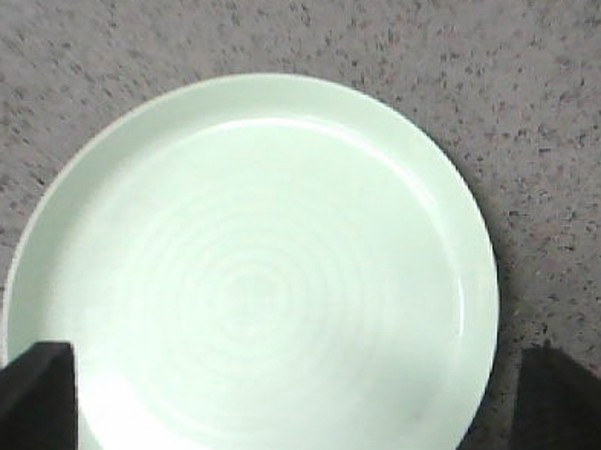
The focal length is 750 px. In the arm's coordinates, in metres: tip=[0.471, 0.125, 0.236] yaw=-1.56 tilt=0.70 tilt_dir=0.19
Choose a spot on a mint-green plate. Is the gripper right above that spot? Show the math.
Mint-green plate: pixel (250, 319)
Where the gripper would land: (359, 426)
Gap right in the image ≈ -0.043 m
Gap up in the image ≈ 0.039 m
Image right, in the arm's axes = (cos(yaw), sin(yaw)) = (cos(-1.56), sin(-1.56)) = (0.011, -1.000)
Image up, in the arm's axes = (-sin(yaw), cos(yaw)) = (1.000, 0.011)
Move = gap right × image right + gap up × image up = -0.043 × (0.011, -1.000) + 0.039 × (1.000, 0.011) = (0.039, 0.043) m
New position = tip + move = (0.471, 0.125) + (0.039, 0.043) = (0.510, 0.168) m
Distance to move = √(0.039² + 0.043²) = 0.058 m
Lined up (within 0.02 m)? 0.058 ≥ 0.02, so no
